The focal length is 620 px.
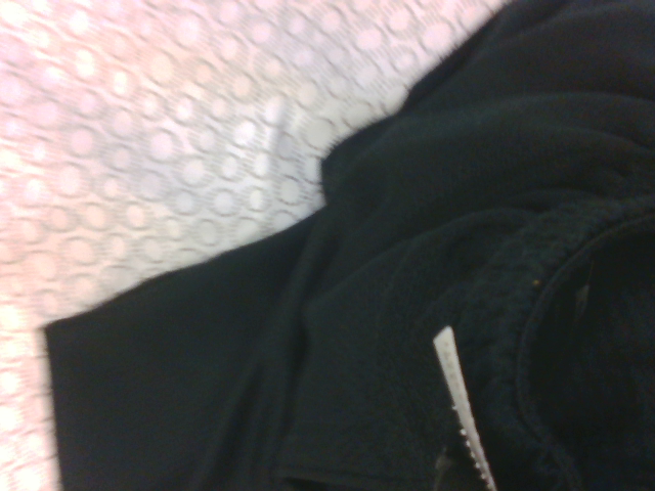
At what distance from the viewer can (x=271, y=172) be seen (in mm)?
352

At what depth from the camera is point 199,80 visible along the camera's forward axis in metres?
0.353

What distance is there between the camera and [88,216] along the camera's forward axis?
36.1cm

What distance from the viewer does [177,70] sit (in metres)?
0.353

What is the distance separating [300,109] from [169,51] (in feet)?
0.266

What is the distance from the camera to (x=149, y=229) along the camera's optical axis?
359mm

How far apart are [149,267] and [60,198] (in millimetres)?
64

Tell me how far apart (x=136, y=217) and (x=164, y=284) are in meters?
0.042

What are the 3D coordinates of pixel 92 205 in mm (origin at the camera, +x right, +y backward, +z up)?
(-135, -360, 24)

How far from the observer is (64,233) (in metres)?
0.361

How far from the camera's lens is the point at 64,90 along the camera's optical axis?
357 millimetres

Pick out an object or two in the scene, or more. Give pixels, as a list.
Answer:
- small white tag [456, 393]
- black fabric [409, 286]

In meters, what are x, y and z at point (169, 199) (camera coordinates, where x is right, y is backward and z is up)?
(-0.091, -0.358, 0.027)

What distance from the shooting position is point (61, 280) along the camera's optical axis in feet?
1.188

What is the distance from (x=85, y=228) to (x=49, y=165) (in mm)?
41
